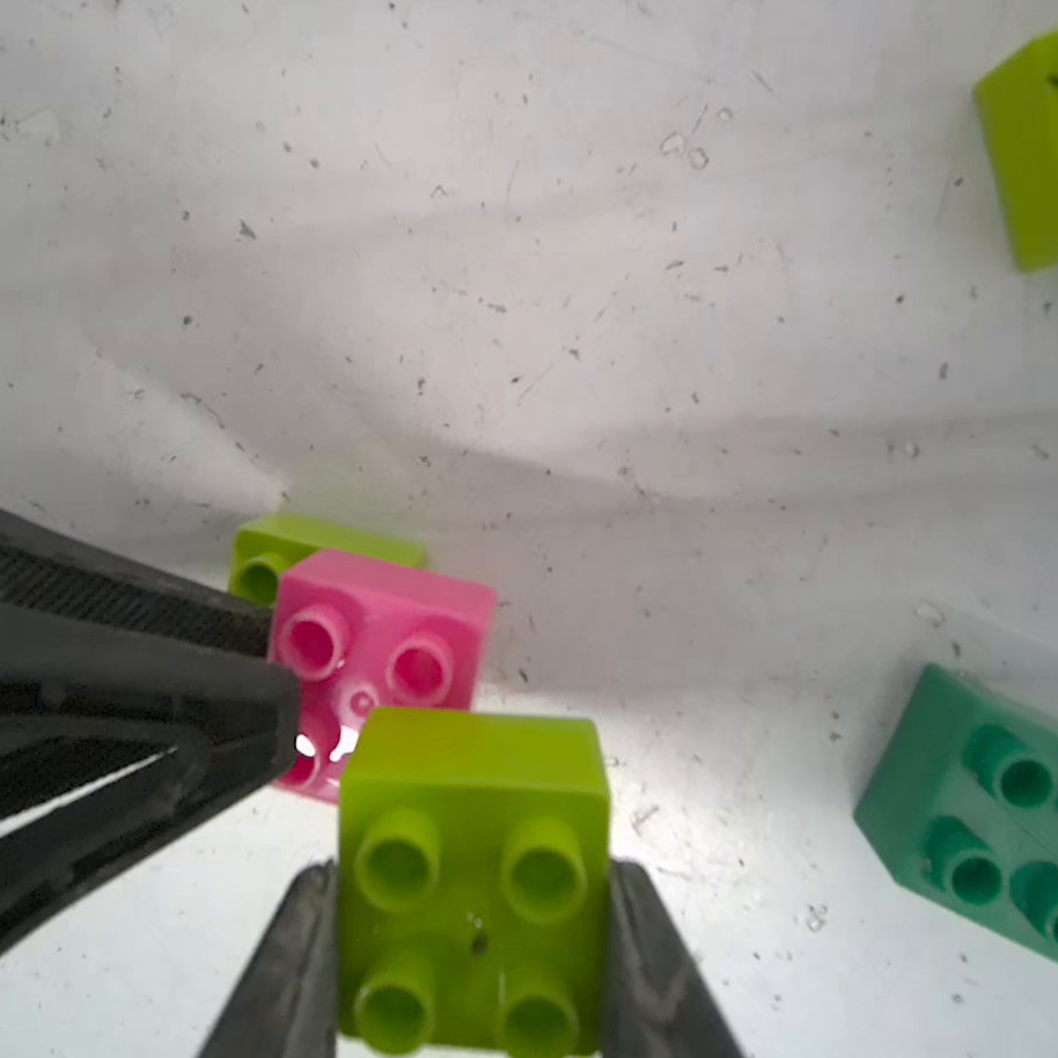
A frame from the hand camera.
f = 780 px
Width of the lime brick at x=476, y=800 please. 3.0 centimeters
